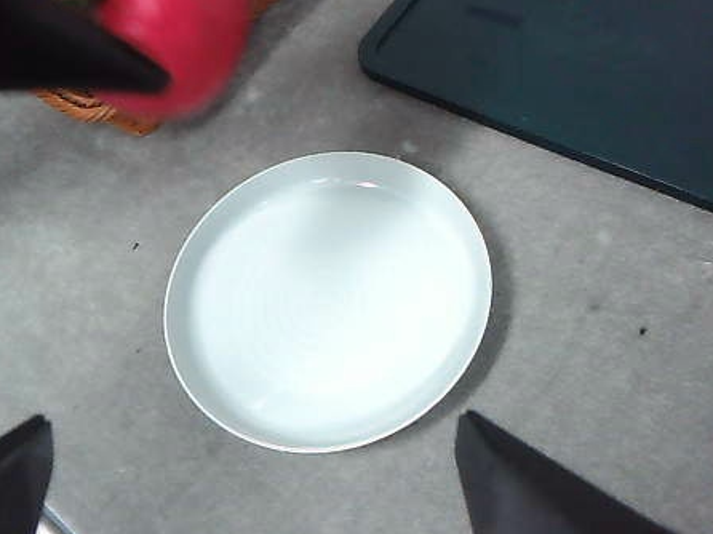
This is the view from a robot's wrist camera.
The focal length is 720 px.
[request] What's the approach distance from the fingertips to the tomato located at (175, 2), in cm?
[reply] The tomato located at (175, 2) is 17.8 cm ahead.
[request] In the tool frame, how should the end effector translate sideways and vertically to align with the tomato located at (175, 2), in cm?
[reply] Move the gripper 3.0 cm left and 6.6 cm up.
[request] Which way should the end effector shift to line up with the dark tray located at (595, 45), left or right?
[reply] The answer is right.
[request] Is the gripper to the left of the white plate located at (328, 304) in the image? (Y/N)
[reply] Y
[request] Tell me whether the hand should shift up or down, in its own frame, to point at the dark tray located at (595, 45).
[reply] Move up.
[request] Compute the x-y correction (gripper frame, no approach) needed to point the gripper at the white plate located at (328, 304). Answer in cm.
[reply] Shift 4.2 cm right and 9.7 cm down.
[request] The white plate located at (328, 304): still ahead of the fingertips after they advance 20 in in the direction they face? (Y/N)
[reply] N
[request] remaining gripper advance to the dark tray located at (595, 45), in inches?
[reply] Approx. 13.7 in.
